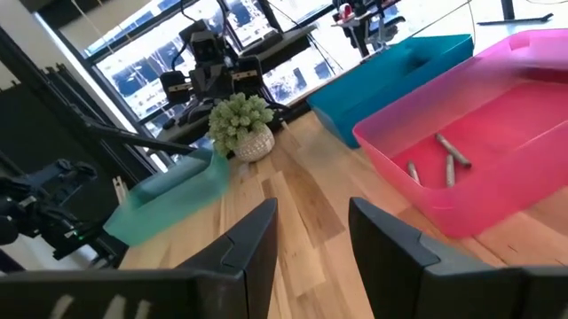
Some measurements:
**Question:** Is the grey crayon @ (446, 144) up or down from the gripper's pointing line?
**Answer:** Down.

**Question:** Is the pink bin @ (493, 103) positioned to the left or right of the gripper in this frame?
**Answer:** Right.

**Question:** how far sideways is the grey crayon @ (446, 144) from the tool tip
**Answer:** Right: 18.3 centimetres.

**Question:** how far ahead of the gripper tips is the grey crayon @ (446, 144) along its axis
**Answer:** ~24.4 centimetres.

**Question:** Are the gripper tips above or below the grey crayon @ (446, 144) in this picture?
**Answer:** Below.

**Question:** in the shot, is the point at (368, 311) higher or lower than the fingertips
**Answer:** Lower.

